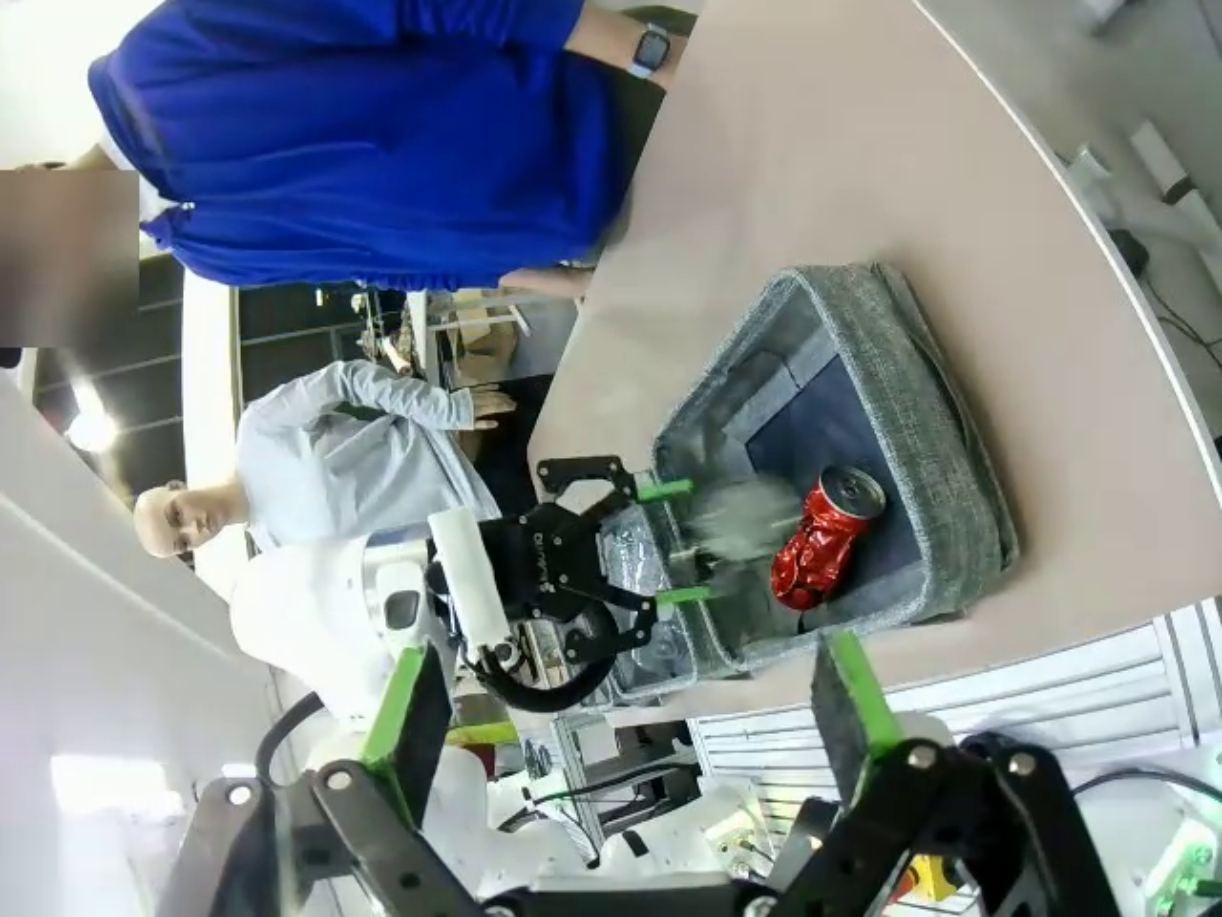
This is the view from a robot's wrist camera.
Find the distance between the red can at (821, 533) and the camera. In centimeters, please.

47.9 cm

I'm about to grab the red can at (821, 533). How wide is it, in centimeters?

4.5 cm

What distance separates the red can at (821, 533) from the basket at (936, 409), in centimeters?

14.4 cm

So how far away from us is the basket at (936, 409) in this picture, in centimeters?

36.5 cm

